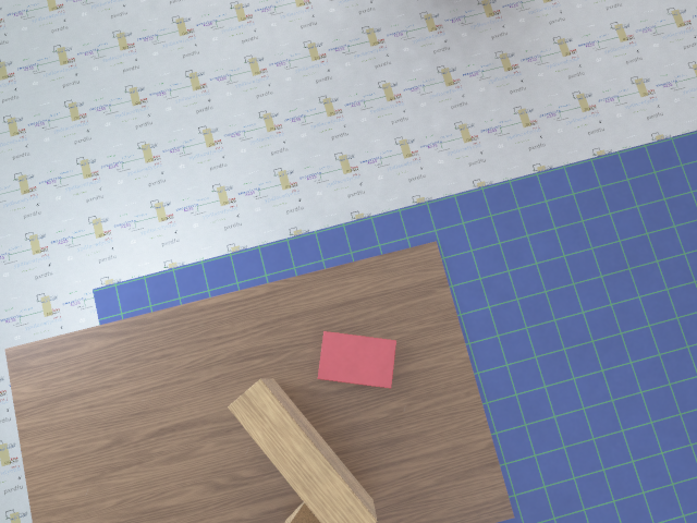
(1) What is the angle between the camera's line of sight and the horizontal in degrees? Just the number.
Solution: 80
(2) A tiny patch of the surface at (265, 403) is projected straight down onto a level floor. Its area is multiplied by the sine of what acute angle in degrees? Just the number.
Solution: 90
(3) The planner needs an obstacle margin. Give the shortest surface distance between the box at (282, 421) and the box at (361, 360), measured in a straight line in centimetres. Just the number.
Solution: 5.1
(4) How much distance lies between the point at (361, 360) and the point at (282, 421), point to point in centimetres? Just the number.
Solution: 18.5
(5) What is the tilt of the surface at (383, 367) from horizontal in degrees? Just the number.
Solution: 0
